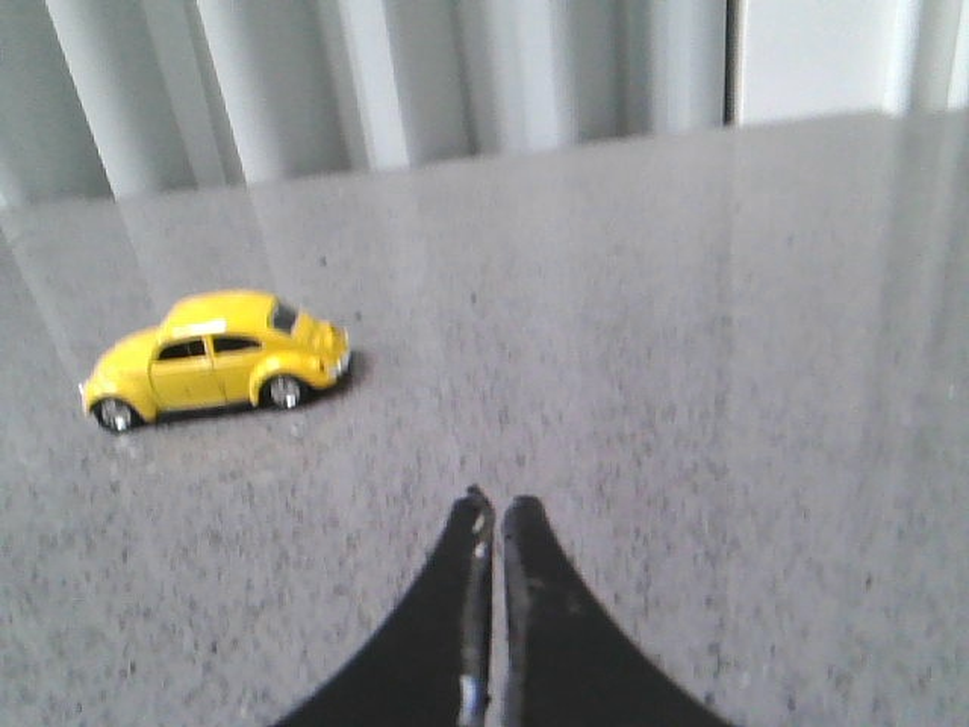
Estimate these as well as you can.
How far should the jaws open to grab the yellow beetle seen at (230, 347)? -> Maybe 0.049m.
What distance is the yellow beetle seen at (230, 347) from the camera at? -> I'd say 0.300m.
